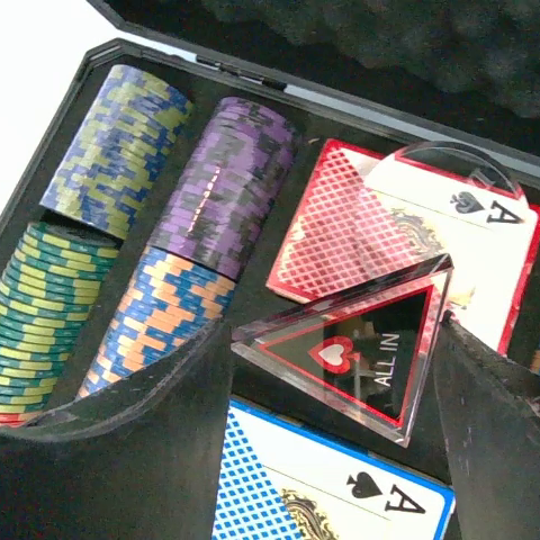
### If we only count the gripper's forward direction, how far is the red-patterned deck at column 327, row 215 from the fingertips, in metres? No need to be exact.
0.05 metres

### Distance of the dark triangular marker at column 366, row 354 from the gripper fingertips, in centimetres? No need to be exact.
2 centimetres

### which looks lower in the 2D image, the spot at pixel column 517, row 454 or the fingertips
The spot at pixel column 517, row 454

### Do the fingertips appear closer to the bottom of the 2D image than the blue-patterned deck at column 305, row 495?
No

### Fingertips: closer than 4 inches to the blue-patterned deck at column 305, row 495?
Yes

